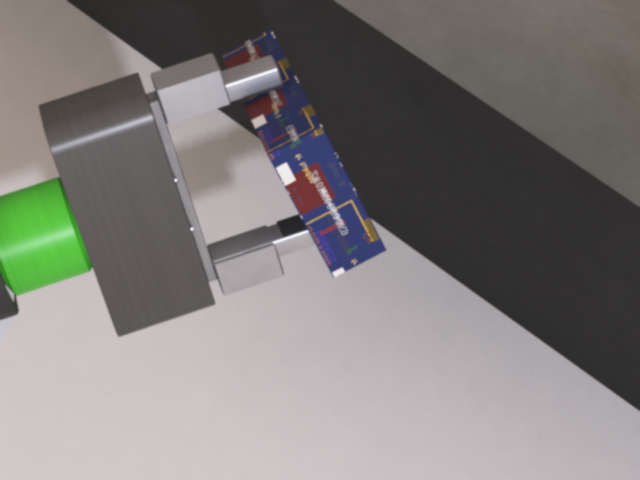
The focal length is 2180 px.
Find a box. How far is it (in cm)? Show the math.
Location: (308, 163)
Edges: (275, 167), (328, 139)
Span in pixels = √((328 - 275)² + (167 - 139)²) = 60 px
Actual span ≈ 3.4 cm
Distance = focal length × actual span / span in pixels = 2180 × 3.4 / 60 = 123.5 cm
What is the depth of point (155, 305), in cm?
131.5
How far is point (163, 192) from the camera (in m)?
1.284
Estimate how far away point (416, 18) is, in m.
2.669
